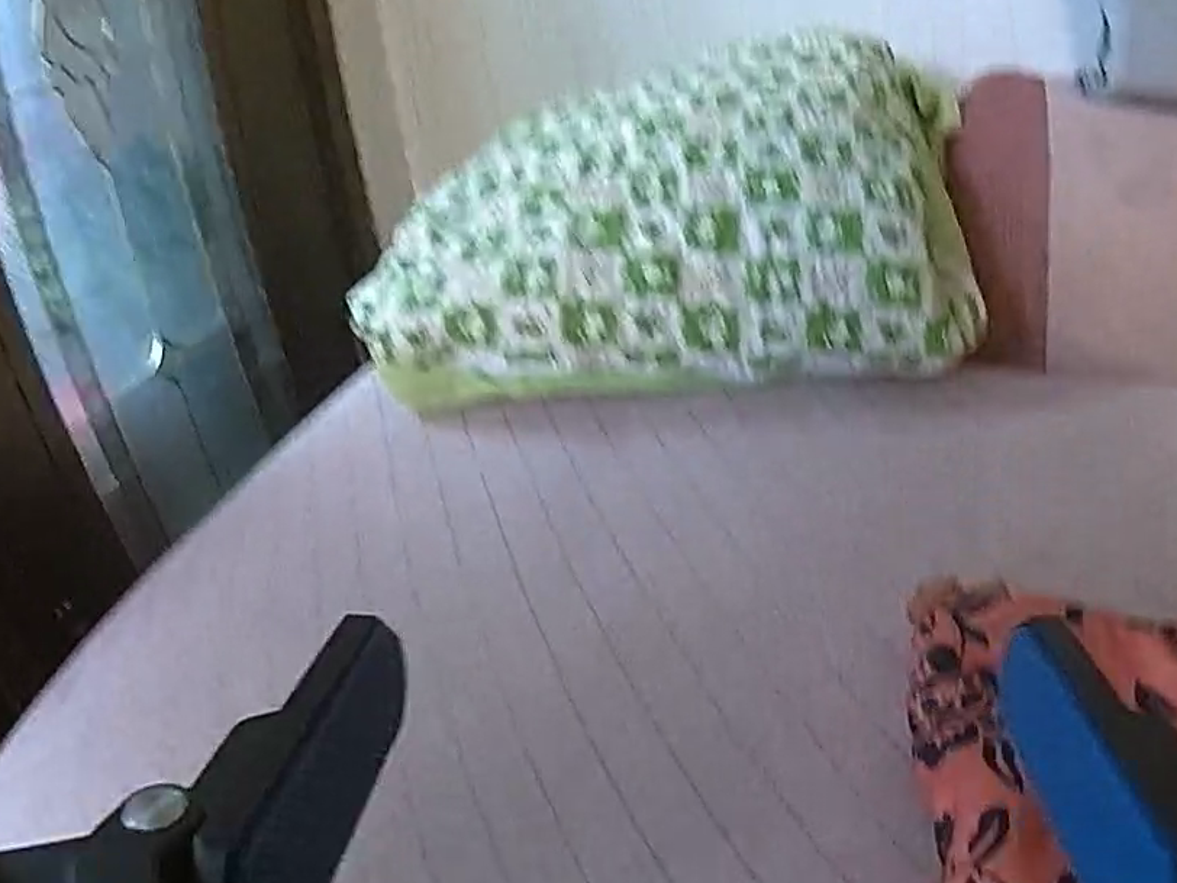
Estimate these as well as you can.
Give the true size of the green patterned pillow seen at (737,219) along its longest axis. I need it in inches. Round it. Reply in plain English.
The real-world length of the green patterned pillow seen at (737,219) comes to approximately 20 in.
